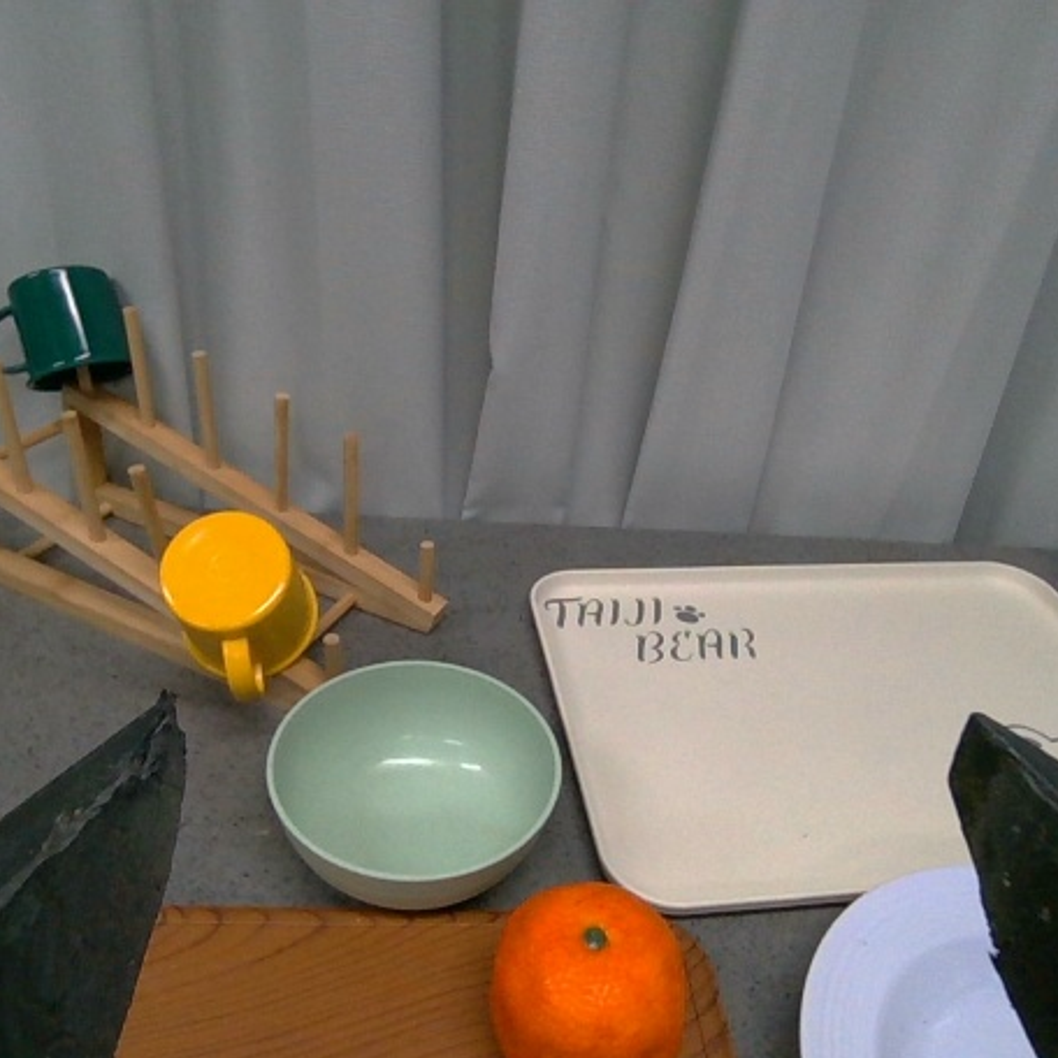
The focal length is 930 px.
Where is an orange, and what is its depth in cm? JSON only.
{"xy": [588, 991], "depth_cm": 31.5}
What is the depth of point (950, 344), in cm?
64.6
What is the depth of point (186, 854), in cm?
44.6
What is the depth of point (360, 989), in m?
0.380
